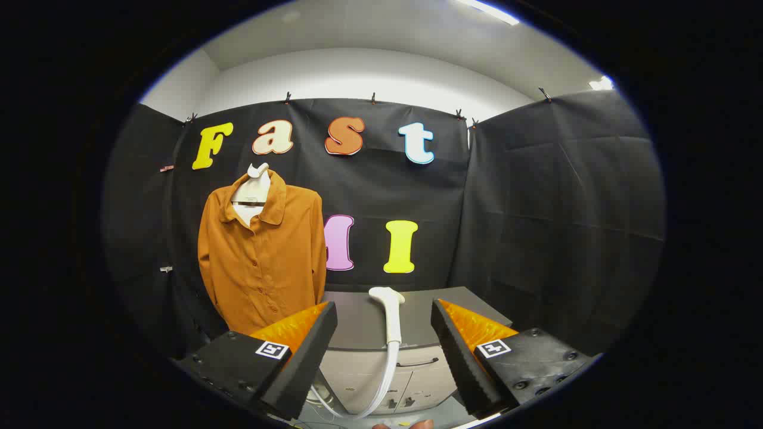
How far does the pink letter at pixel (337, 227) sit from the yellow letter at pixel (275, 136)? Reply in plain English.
The direct distance between the yellow letter at pixel (275, 136) and the pink letter at pixel (337, 227) works out to 0.649 m.
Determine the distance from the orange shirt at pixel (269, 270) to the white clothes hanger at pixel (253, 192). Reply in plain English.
The segment joining the orange shirt at pixel (269, 270) and the white clothes hanger at pixel (253, 192) has a length of 0.260 m.
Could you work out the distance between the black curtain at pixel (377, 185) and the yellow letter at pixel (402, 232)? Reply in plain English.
The distance of the black curtain at pixel (377, 185) from the yellow letter at pixel (402, 232) is about 0.297 m.
